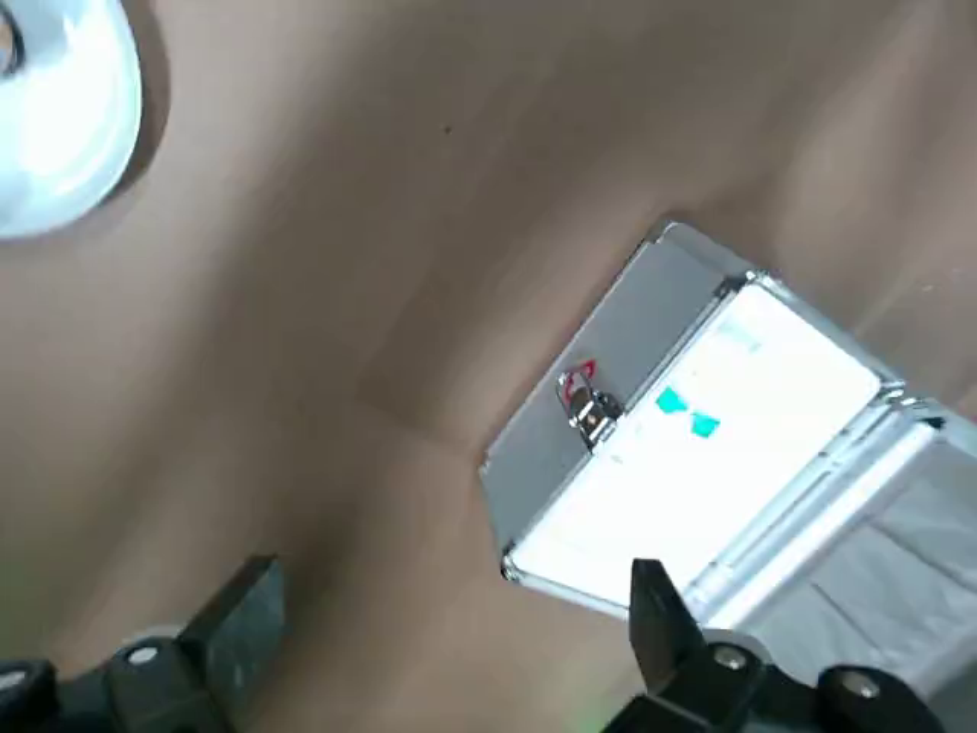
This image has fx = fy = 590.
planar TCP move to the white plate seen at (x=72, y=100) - 222 millimetres left / 178 millimetres up
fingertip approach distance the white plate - 182 millimetres
